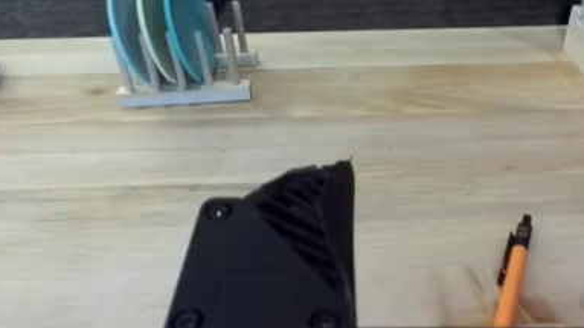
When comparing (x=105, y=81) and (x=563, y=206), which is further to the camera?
(x=105, y=81)

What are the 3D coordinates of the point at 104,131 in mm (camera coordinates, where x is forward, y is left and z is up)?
(525, 168, 30)

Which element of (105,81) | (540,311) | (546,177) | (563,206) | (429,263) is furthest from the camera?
(105,81)

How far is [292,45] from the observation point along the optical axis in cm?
62.9

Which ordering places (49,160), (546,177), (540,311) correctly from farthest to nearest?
(49,160), (546,177), (540,311)

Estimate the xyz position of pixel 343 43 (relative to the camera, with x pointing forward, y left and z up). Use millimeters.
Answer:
(623, -59, 137)

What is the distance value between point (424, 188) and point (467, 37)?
26.6 centimetres

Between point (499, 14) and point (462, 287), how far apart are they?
255.7 cm

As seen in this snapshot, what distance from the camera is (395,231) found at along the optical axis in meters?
0.395

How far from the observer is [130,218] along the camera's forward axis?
1.415 feet

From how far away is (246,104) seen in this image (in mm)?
540

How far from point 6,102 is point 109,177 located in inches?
7.10

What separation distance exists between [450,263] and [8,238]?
12.36 inches

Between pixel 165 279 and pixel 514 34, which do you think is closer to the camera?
pixel 165 279

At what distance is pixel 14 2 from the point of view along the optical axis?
309.2 cm

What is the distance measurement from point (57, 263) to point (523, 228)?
32.2 cm

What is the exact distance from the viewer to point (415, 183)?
43.2 cm

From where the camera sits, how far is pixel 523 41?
595mm

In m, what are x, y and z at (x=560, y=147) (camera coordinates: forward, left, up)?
(0.449, -0.228, 0.014)

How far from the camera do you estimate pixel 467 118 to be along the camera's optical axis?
49.2cm

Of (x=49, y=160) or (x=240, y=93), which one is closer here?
(x=49, y=160)

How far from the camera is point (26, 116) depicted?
55.3 cm

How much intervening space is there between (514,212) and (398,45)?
276 millimetres
